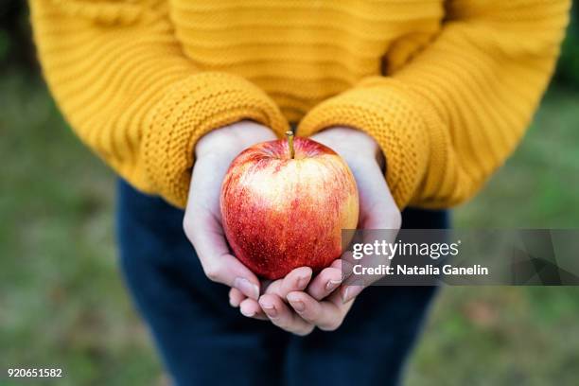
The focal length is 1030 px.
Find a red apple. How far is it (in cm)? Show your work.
Position in the image: (289, 205)
Opposite edges: (241, 260), (332, 150)
Size in pixels = √((332 - 241)² + (260 - 150)²) = 143 px
Physical size ≈ 8.2 cm
Depth = focal length · physical size / size in pixels = 1030 · 8.2 / 143 = 59.1 cm
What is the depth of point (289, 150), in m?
0.602
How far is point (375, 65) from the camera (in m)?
0.670
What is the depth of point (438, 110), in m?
0.649
